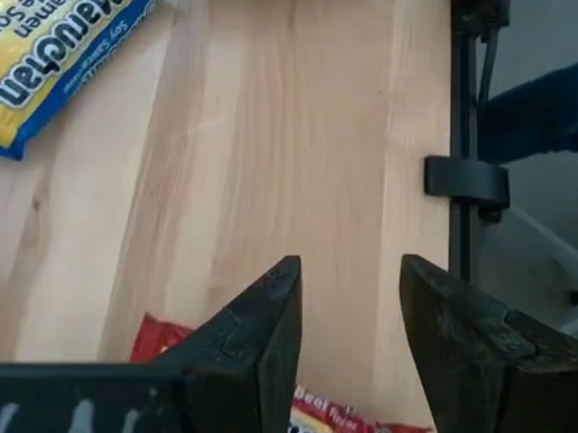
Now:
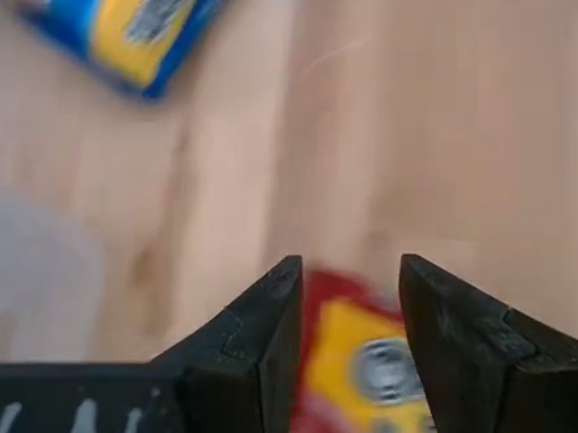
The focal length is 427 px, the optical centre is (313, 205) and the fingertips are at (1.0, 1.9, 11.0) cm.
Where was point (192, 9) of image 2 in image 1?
[61, 79]
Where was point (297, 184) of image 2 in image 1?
[150, 242]
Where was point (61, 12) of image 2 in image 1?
out of view
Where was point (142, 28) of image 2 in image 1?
[8, 92]
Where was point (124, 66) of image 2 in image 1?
out of view
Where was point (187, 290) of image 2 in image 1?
[31, 339]
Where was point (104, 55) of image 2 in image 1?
out of view
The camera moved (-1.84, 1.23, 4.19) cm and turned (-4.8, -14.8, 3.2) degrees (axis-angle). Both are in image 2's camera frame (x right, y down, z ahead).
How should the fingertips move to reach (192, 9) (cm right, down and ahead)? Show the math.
Match in image 1: (61, 79)
Lens distortion: small
With the camera's turn undone = (61, 79) rotated by (4.8, 14.8, -3.2) degrees = (182, 65)
Disparity in y = 65 - 9 = 56 px
Pixels from centre = 65 - 205 = -140 px
Depth = (focal length · move down - pixels from centre · move ahead) / disparity = (427 · 1.23 - (-140) · 4.19) / 56 = (525.21 - (-586.6)) / 56 = 1111.81 / 56 = 19.9 cm
Right of the camera = (x - centre x) · depth / focal length = (192 - 313) · 19.9 / 427 = -5.6 cm
Down from the camera = (y - centre y) · depth / focal length = (9 - 205) · 19.9 / 427 = -9.1 cm
From the fingertips = (right, down, depth) - fingertips = (-5.6, -9.1, 19.9) - (1.0, 1.9, 11.0) = (-6.6, -11.0, 8.9) cm
Between the fingers? no
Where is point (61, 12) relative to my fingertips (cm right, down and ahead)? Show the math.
Match in image 1: out of view, so can't triangulate
Depth by eye ≈ 18.7 cm
Right of the camera ≈ -11.2 cm
Down from the camera ≈ -8.6 cm
From the fingertips = (right, down, depth) - fingertips = (-11.2, -8.6, 18.7) - (1.0, 1.9, 11.0) = (-12.2, -10.5, 7.7) cm
Between the fingers? no
